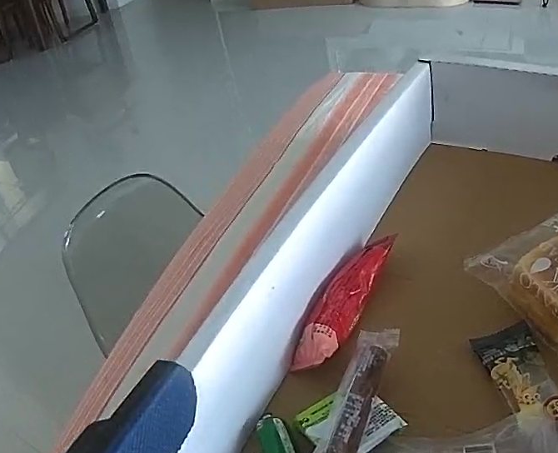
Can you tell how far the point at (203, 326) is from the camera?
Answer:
0.278 meters
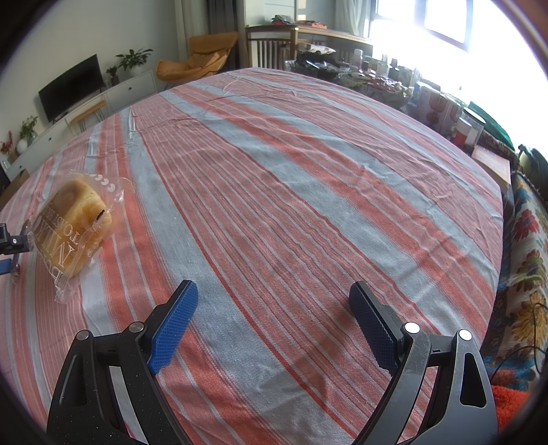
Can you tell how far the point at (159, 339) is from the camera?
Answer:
0.065 meters
